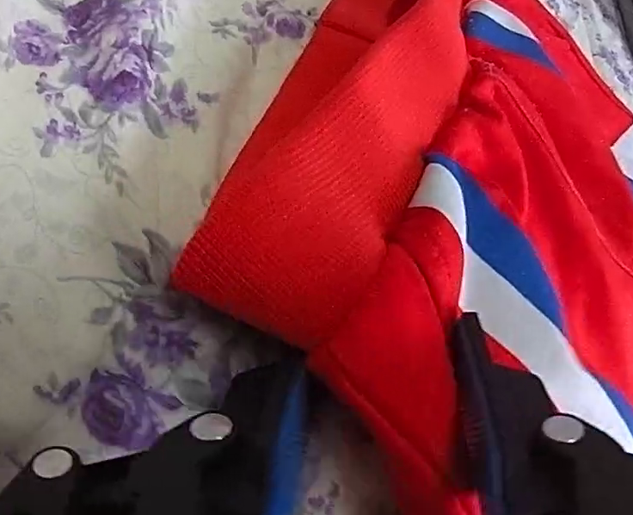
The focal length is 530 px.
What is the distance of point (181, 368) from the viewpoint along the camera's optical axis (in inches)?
4.21

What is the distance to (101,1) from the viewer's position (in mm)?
123

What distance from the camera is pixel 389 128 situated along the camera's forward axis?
0.138m

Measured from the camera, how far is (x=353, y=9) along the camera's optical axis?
6.62 inches

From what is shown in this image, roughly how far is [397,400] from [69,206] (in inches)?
3.04

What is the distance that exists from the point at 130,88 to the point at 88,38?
0.018 meters

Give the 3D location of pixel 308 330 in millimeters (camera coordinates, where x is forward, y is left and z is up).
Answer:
(109, 2, -15)

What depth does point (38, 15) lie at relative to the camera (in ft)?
0.368

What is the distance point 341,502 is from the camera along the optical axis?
10.7 centimetres

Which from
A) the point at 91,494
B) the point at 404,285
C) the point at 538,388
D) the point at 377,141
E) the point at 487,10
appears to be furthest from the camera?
the point at 487,10

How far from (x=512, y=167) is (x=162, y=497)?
135 mm

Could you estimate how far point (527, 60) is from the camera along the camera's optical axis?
0.201 metres

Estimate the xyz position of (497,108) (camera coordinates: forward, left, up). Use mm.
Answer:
(166, -61, 50)

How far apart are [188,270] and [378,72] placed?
0.254ft

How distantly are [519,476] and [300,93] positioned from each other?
0.116 metres

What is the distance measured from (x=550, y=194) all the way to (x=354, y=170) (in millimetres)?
76

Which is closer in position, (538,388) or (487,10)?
(538,388)

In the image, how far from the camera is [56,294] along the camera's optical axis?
0.095m

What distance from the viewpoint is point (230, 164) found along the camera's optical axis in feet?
0.438

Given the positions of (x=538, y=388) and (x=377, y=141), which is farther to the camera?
(x=377, y=141)

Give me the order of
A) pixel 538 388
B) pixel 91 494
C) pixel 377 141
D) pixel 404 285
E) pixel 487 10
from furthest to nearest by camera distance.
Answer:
pixel 487 10 → pixel 377 141 → pixel 404 285 → pixel 538 388 → pixel 91 494

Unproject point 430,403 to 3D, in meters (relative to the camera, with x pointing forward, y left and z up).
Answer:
(0.101, -0.022, -0.029)
